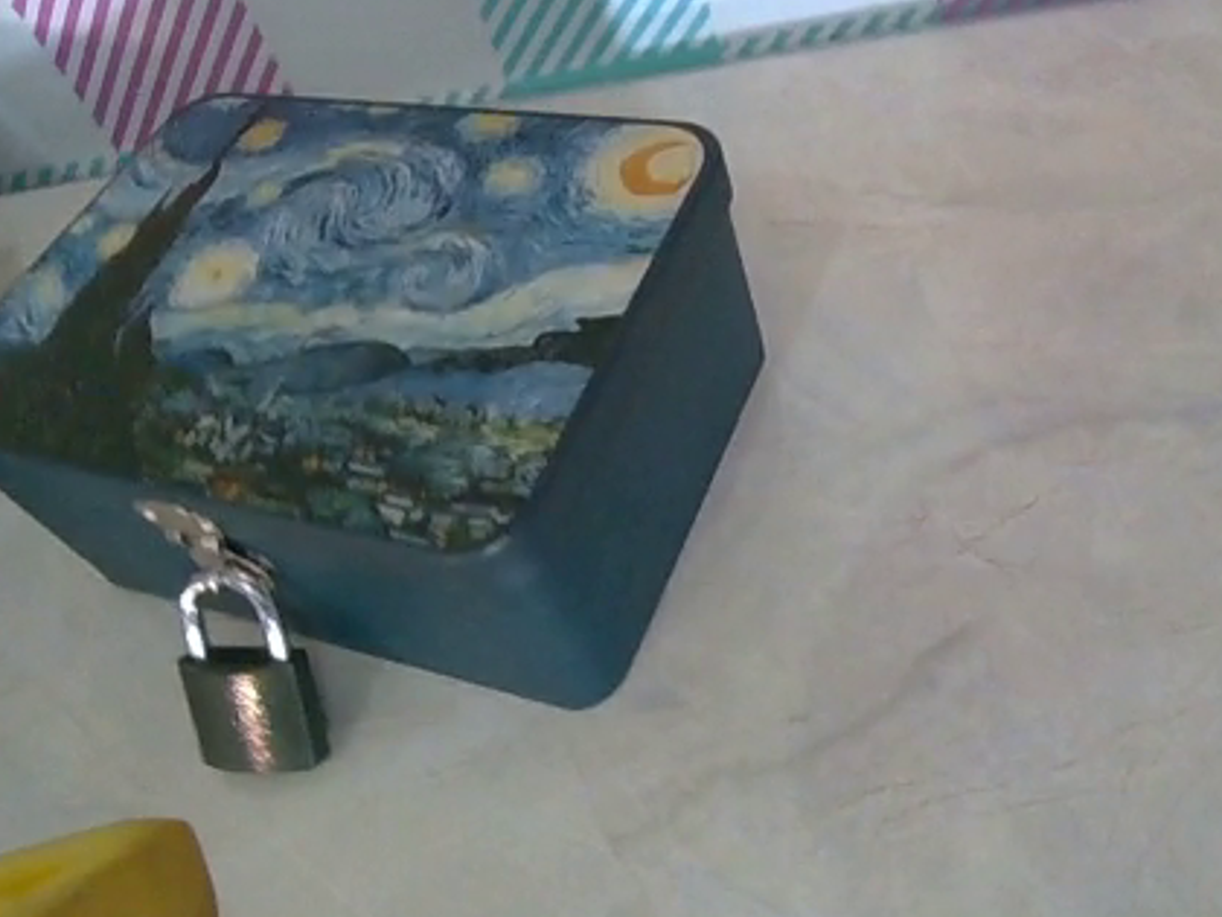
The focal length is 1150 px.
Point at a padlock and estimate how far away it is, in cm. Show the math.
Position in the image: (257, 711)
Edge pixels: (183, 688), (305, 656)
Span in the image = √((305 − 183)² + (688 − 656)²) = 126 px
Actual span ≈ 2.9 cm
Distance from the camera = focal length × actual span ÷ span in the image = 1150 × 2.9 ÷ 126 = 26.5 cm
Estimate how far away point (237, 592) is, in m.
0.29
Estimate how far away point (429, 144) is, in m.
0.30
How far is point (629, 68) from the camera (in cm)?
46.1
